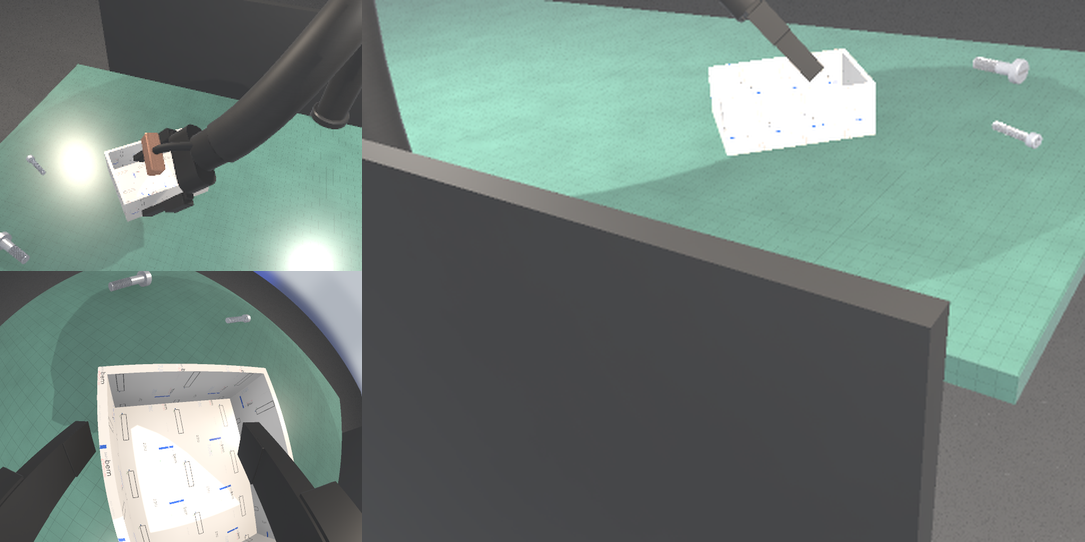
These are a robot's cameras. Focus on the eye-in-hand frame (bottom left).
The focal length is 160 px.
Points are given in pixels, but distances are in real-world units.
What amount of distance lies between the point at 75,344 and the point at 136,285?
0.504 feet

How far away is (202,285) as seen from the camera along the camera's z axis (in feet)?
0.89

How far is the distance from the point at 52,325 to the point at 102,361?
0.335 ft

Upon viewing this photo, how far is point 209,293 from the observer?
10.44 inches

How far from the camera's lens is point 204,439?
0.15 metres

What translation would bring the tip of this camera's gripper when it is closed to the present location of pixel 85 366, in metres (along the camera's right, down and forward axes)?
(-0.088, -0.063, 0.048)

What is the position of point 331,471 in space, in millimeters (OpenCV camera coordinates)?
(296, 129, 208)

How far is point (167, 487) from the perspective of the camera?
0.423ft

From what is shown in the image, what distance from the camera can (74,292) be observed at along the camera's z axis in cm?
17.7

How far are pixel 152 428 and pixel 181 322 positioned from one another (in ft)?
0.50

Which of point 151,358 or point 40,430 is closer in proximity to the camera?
point 40,430

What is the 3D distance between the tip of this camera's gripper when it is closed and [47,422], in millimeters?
114

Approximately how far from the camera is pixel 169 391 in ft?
0.43

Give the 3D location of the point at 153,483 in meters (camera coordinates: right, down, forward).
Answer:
(-0.023, 0.065, 0.127)

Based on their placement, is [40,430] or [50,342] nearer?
[40,430]

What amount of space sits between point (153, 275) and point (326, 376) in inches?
112.24

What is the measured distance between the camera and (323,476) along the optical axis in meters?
0.20

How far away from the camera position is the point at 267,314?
177.9 centimetres

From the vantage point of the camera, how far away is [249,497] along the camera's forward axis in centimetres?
14.5

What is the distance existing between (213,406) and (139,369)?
98mm

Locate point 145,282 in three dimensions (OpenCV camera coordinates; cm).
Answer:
(-5.7, -19.9, 20.6)

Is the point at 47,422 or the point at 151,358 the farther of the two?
the point at 151,358

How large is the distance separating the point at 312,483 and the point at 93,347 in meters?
0.36
